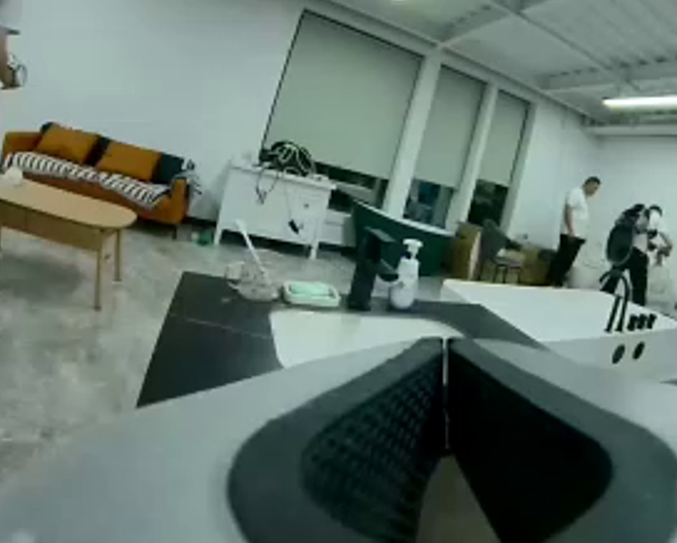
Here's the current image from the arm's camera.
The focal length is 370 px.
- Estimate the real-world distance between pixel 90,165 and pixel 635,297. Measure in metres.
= 5.761
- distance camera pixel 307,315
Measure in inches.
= 32.2
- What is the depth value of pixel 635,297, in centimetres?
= 335.3
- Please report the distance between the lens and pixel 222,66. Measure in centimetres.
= 368.6
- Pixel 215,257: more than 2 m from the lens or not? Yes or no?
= yes
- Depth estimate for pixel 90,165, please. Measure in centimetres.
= 346.8
